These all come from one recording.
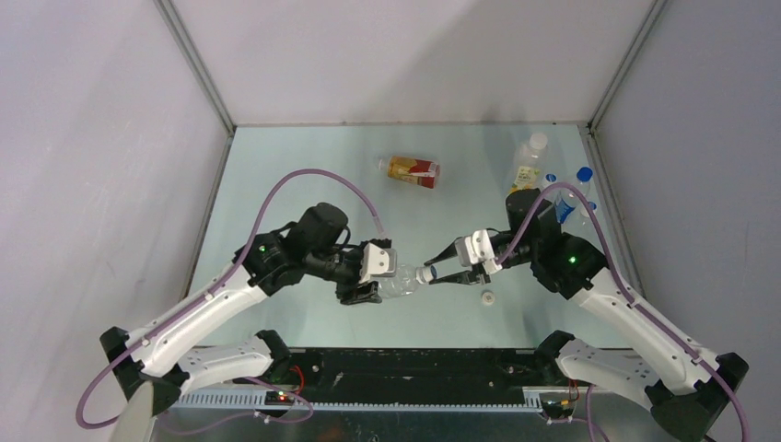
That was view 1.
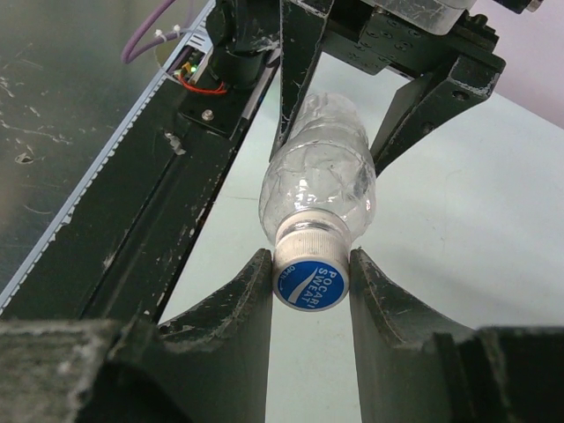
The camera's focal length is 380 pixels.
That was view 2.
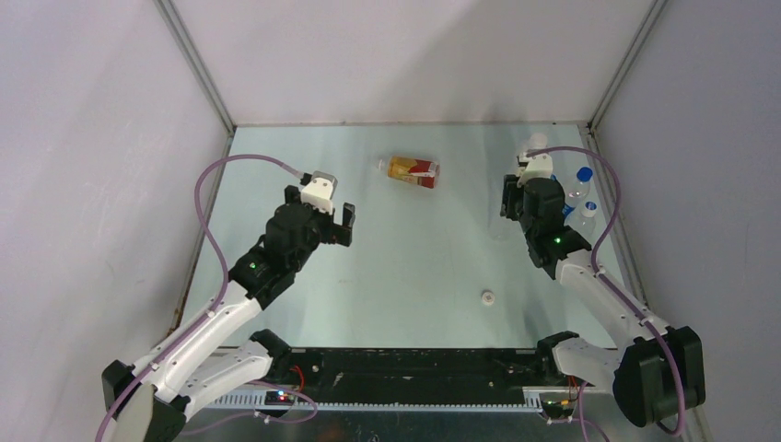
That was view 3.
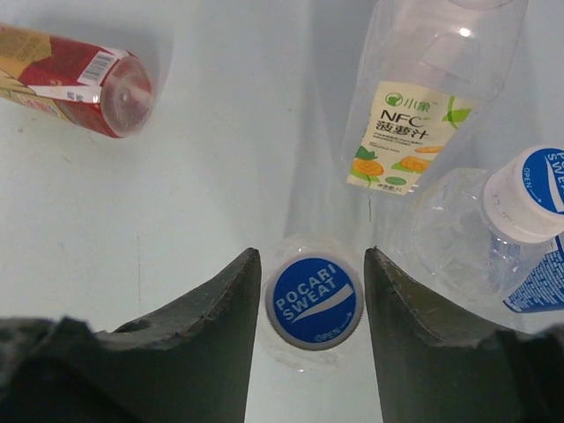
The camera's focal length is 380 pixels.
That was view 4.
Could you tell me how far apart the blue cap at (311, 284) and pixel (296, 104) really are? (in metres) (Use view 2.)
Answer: 0.108 m.
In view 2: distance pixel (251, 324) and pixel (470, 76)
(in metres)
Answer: 0.134 m.
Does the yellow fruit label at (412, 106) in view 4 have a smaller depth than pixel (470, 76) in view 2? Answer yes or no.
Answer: No.
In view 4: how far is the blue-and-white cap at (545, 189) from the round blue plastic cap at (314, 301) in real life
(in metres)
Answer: 0.083 m.
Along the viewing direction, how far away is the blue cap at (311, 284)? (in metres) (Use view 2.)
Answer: 0.142 m.
